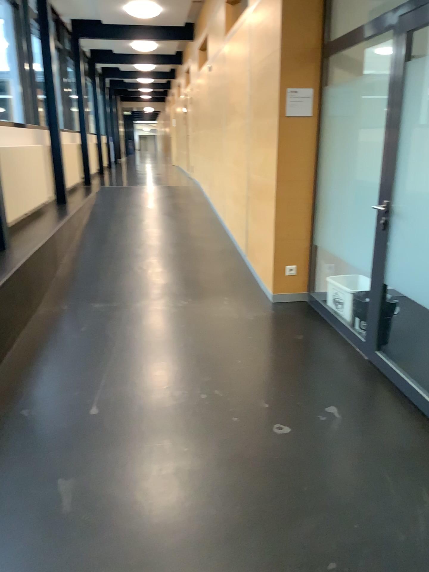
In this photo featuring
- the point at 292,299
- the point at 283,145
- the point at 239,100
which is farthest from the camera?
the point at 239,100

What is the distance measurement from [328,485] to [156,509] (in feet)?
2.34

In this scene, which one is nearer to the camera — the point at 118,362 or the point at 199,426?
the point at 199,426

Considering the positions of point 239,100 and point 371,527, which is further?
point 239,100

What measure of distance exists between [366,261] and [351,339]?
556mm

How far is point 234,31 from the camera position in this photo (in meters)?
4.87

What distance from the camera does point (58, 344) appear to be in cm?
334

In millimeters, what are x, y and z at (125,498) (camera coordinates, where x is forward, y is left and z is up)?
(1902, 354, -876)

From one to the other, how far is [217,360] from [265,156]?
189 centimetres

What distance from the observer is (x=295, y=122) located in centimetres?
380

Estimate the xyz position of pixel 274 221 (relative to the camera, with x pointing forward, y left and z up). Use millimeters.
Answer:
(3982, -514, 491)

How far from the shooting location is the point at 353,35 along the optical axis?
121 inches

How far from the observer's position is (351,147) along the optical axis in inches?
142

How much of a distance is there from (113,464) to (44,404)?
2.29 feet

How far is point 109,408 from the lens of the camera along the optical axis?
2533mm

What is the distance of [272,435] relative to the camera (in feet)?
7.59

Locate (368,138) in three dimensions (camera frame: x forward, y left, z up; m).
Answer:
(3.30, -1.08, 0.98)

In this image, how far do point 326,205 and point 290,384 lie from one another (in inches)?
71.7

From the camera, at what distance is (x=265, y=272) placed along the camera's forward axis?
424 cm

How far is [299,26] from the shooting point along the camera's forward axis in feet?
11.9

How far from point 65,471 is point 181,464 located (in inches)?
19.8

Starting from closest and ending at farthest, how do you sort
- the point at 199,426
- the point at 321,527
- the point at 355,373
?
the point at 321,527
the point at 199,426
the point at 355,373
